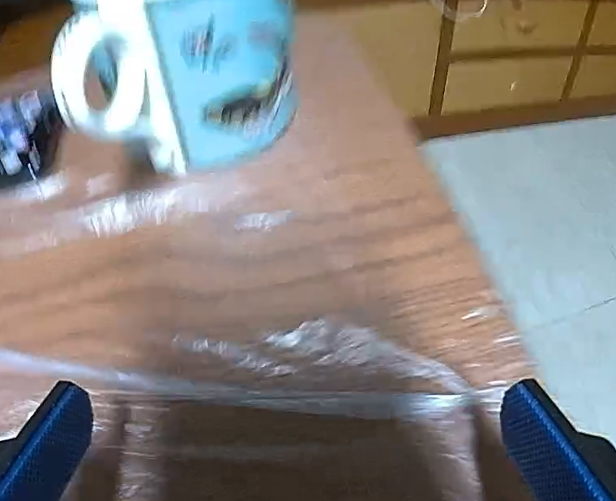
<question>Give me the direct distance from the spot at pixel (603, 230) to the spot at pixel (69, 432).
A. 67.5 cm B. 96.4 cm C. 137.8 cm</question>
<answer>C. 137.8 cm</answer>
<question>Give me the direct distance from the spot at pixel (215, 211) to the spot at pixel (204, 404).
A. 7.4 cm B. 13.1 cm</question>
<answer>A. 7.4 cm</answer>
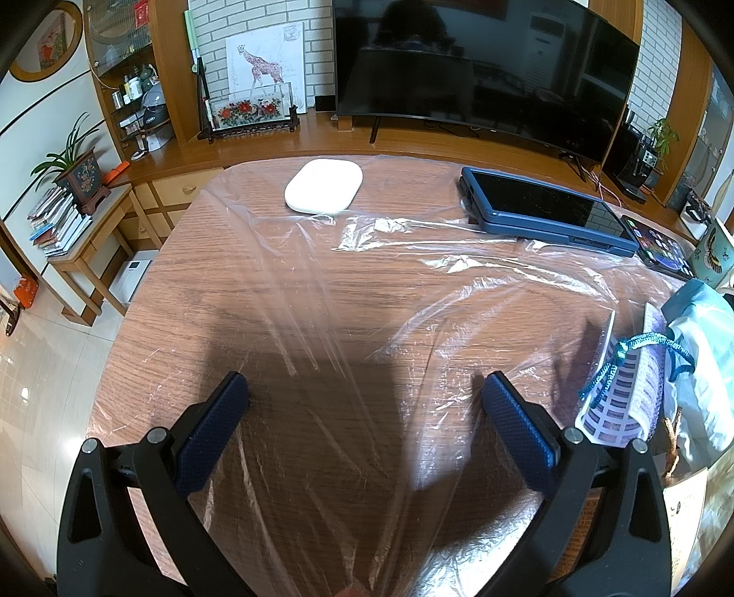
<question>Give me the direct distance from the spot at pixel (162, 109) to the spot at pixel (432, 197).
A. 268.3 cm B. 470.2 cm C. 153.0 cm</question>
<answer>C. 153.0 cm</answer>
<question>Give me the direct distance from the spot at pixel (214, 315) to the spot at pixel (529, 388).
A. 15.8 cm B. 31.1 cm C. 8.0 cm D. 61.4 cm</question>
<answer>A. 15.8 cm</answer>
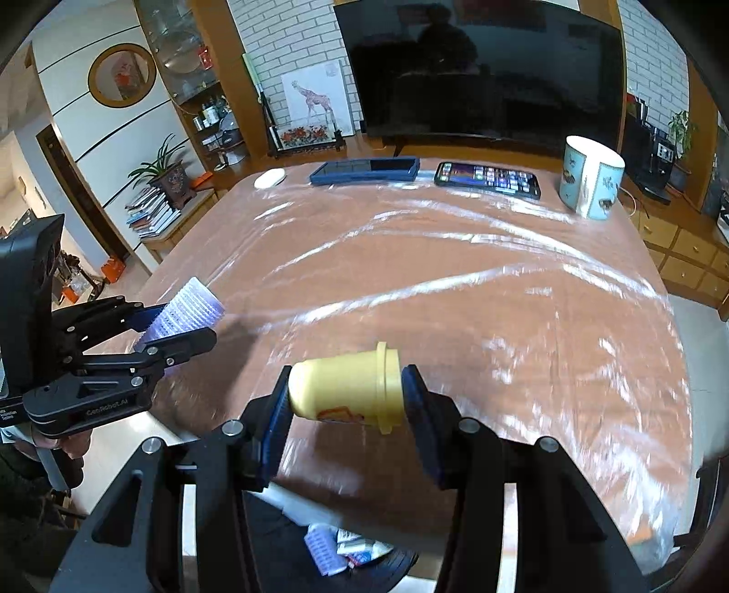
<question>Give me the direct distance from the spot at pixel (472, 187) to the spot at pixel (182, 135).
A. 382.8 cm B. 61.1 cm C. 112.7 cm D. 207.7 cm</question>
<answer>D. 207.7 cm</answer>
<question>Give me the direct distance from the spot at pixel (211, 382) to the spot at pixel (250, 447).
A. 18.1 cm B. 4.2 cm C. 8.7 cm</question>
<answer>A. 18.1 cm</answer>
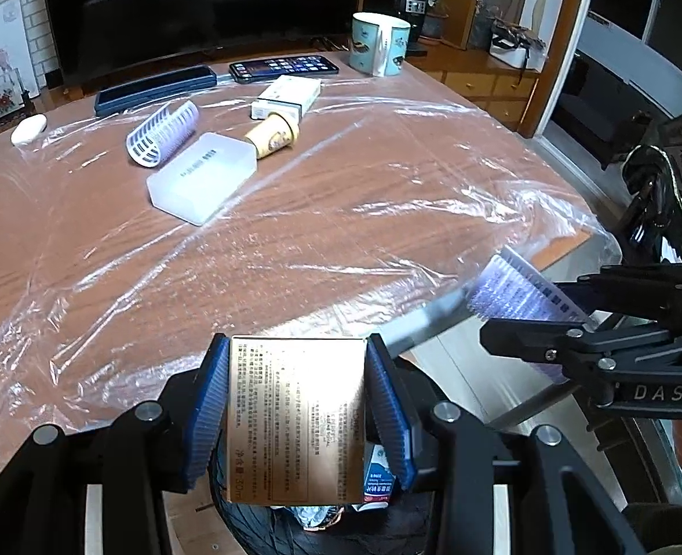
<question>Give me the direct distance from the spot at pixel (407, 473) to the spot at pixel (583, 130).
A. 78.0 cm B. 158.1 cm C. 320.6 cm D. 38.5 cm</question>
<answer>C. 320.6 cm</answer>
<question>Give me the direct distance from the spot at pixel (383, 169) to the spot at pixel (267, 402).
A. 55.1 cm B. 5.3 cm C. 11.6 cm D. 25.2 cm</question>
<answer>D. 25.2 cm</answer>
